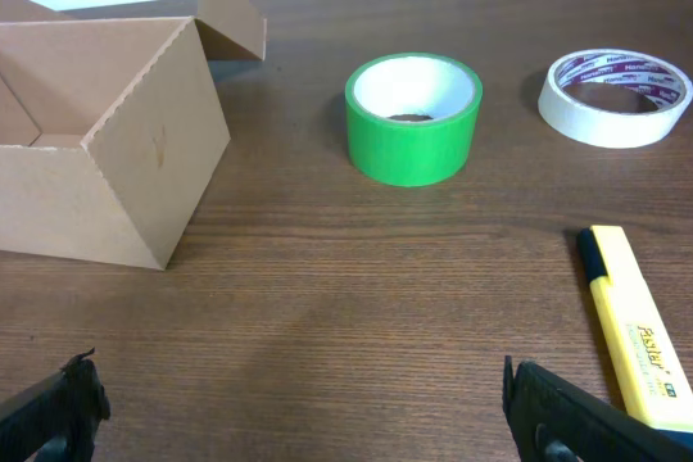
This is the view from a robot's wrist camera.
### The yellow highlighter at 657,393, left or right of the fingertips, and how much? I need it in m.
Right 0.150 metres.

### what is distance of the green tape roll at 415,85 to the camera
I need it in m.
0.318 metres.

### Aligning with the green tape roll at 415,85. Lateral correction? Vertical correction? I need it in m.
Right 0.081 metres, up 0.040 metres.

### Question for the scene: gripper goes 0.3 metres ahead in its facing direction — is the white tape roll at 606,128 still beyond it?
No.

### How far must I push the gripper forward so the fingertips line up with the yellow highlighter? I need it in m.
0.061 metres.

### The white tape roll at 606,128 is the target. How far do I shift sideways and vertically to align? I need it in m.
Right 0.203 metres, up 0.017 metres.

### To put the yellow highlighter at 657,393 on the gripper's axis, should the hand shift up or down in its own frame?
Down.

